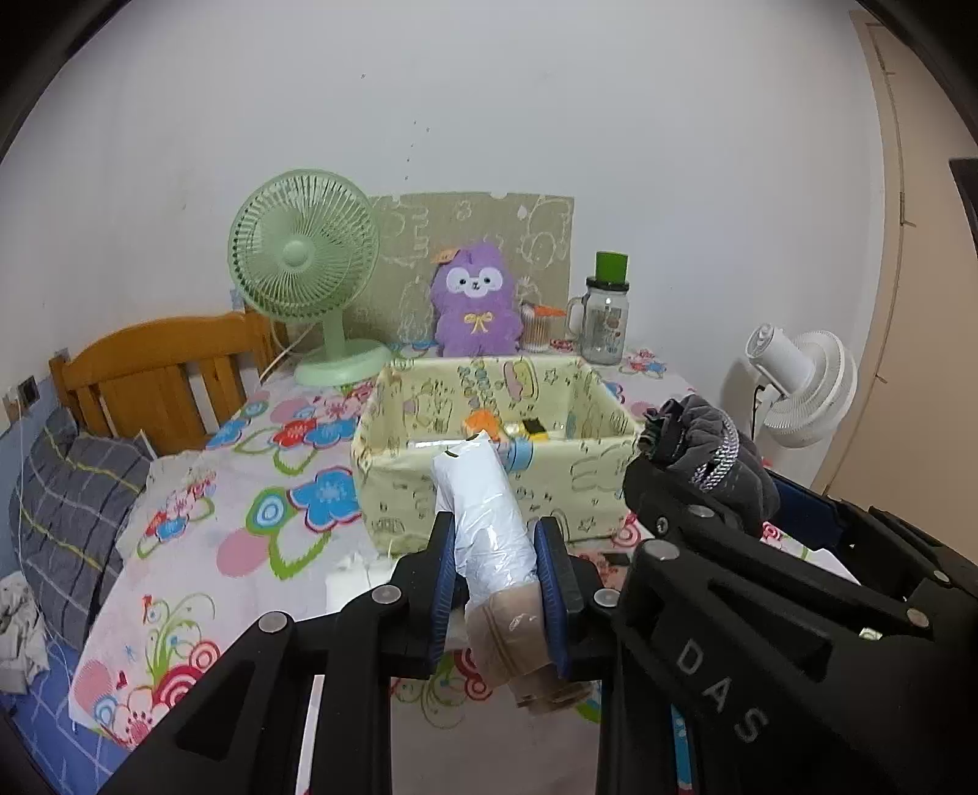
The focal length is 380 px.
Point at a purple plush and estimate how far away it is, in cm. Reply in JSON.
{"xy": [475, 300], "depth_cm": 56.6}
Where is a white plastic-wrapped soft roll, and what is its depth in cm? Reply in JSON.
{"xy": [483, 520], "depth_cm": 11.2}
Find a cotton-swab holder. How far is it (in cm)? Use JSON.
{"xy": [538, 328], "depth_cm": 62.9}
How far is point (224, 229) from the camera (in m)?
0.526
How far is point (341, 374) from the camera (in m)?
0.538
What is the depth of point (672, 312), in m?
0.717
